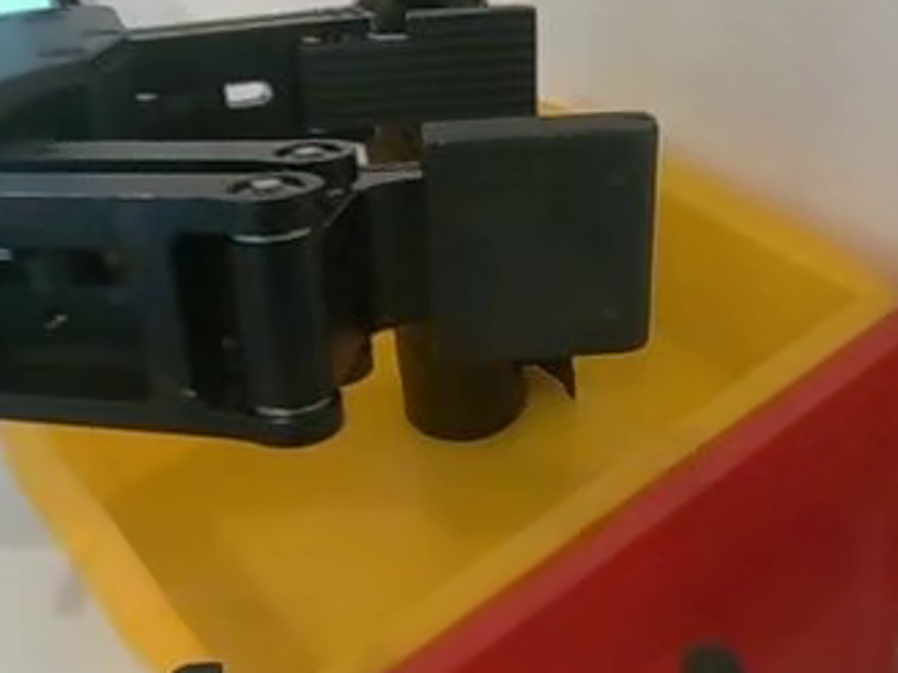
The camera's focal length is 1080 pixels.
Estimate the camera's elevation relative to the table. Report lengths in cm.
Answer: 30.4 centimeters
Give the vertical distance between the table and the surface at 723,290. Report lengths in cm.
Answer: 2.8 centimeters
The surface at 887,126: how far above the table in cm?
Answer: 8.8 centimeters
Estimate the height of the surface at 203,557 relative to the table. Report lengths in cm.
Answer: 0.0 centimeters
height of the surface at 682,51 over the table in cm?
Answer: 8.5 centimeters
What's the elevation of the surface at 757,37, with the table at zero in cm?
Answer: 10.0 centimeters
